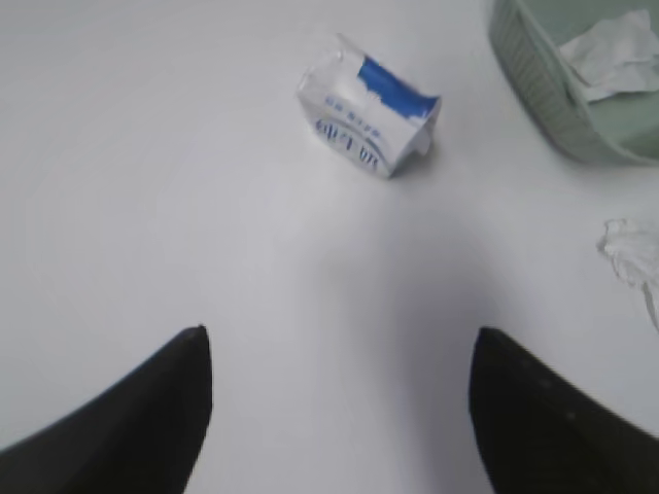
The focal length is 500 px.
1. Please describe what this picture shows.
Two dark gripper fingers are at the bottom edge of a view of a white surface, with a white and blue packet near the top, a grey-green container holding white crumpled material in the upper right corner, and a whitish object at the right edge.
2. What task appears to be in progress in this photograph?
Apparently tidying small items into a container
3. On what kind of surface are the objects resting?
A plain white surface
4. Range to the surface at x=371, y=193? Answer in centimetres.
approx. 34.9 cm
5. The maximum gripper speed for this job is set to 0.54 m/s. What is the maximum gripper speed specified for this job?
The maximum gripper speed is 0.54 m/s.
